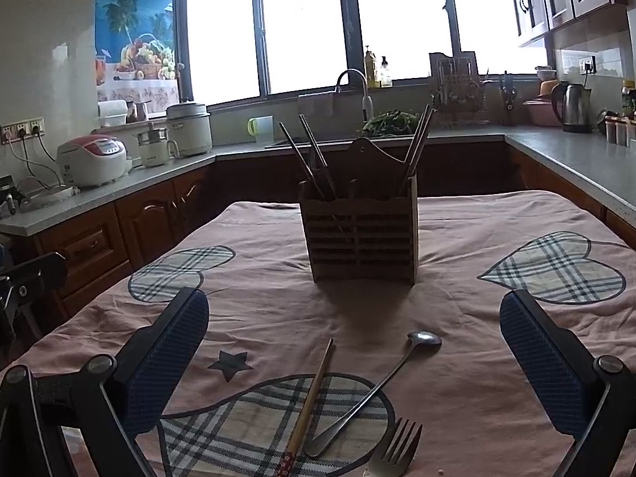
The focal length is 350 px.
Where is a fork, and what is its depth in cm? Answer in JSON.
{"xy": [393, 453], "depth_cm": 19.3}
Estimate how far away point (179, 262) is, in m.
0.545
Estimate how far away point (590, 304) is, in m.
0.304
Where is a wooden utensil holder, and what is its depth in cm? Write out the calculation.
Location: (355, 238)
Edges: (305, 233), (417, 230)
Span in the image = √((417 − 305)² + (233 − 230)²) = 112 px
Physical span ≈ 14.6 cm
Depth = focal length × physical span ÷ span in the image = 350 × 14.6 ÷ 112 = 45.6 cm
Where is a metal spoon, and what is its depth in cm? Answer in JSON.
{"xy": [314, 448], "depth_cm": 20.3}
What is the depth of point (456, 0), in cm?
197.0
